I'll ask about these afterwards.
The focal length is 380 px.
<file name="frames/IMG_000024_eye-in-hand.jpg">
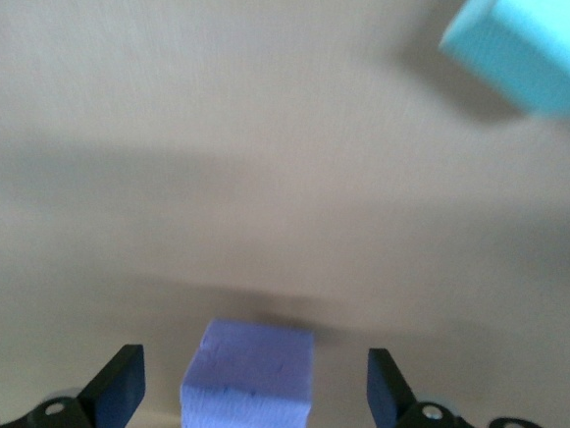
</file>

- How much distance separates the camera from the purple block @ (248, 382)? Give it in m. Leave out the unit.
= 0.163
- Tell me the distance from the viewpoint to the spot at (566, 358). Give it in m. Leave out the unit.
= 0.208
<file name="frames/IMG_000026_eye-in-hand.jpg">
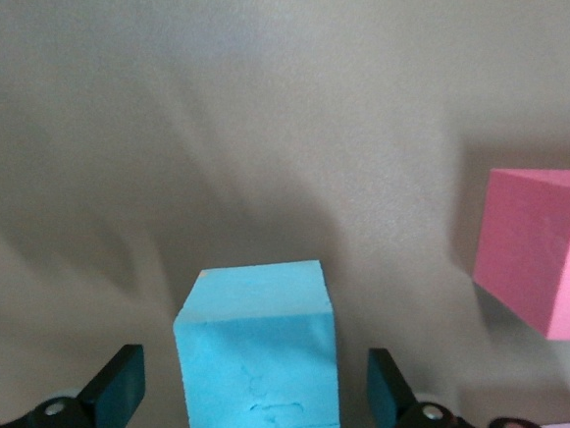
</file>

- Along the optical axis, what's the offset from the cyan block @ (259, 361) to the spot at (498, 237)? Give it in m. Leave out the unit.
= 0.042
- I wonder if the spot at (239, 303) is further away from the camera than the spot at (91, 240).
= no
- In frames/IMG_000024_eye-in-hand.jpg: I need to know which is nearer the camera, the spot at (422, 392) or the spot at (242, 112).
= spot at (242, 112)
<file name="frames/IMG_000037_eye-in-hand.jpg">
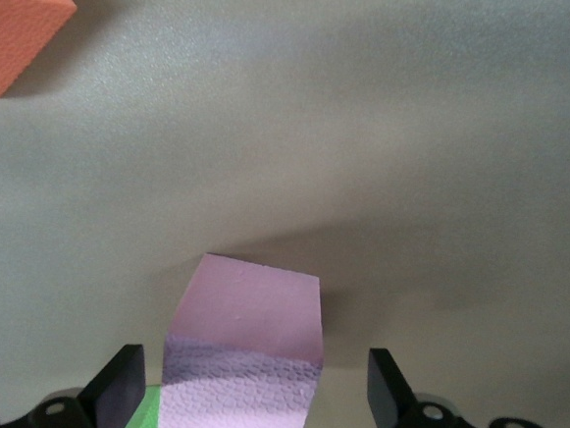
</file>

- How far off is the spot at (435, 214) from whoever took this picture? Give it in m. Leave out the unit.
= 0.177
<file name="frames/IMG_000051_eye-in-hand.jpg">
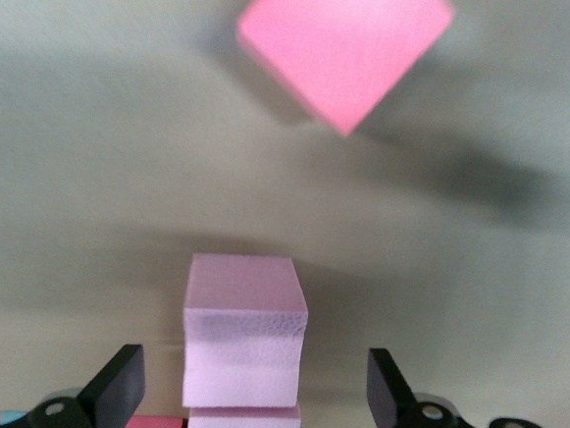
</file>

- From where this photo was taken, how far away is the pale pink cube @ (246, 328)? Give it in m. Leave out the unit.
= 0.177
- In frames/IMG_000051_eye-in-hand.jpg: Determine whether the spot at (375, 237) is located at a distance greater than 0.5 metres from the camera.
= no
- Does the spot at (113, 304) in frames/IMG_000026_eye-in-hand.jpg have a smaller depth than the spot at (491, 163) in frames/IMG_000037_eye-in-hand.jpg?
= no
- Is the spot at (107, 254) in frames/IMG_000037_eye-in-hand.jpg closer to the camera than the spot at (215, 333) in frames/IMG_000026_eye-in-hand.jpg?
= no
